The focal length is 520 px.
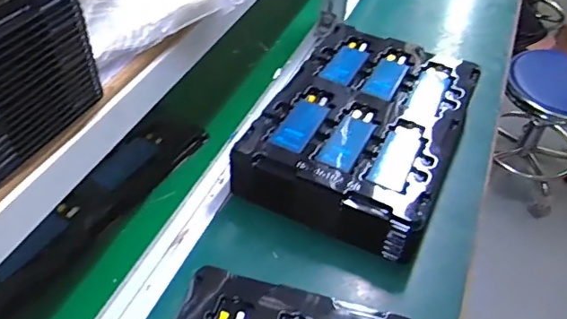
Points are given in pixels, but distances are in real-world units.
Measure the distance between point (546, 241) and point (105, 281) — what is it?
1353 millimetres

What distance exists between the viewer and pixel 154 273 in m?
0.562

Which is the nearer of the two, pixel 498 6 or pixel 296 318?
pixel 296 318

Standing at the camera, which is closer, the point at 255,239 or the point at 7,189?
the point at 7,189

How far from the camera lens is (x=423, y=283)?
1.906 ft

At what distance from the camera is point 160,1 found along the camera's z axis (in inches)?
17.77

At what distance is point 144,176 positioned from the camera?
653 millimetres

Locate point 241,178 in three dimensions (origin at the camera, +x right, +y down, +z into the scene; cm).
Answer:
(-4.9, 2.3, 62.0)

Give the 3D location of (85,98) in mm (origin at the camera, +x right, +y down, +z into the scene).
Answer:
(-147, -46, 392)

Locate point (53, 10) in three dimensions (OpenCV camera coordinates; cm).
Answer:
(-14.5, -9.5, 33.3)

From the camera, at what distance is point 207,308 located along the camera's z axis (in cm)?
51.6

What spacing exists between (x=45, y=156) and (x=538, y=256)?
4.906 ft

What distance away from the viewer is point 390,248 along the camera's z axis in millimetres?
568

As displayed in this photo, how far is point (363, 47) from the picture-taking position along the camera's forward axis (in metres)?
0.757

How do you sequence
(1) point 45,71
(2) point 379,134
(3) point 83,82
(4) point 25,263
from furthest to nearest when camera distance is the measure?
1. (2) point 379,134
2. (4) point 25,263
3. (3) point 83,82
4. (1) point 45,71

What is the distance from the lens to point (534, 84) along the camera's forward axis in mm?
1411

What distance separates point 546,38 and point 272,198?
186.3 cm

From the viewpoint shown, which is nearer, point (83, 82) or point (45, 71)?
point (45, 71)

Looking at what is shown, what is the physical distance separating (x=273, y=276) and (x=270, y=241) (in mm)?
45

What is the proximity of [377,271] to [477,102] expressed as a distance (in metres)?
0.315

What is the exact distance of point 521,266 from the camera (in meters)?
1.537

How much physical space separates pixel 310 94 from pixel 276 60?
178 millimetres

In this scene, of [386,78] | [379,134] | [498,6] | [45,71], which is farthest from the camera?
[498,6]
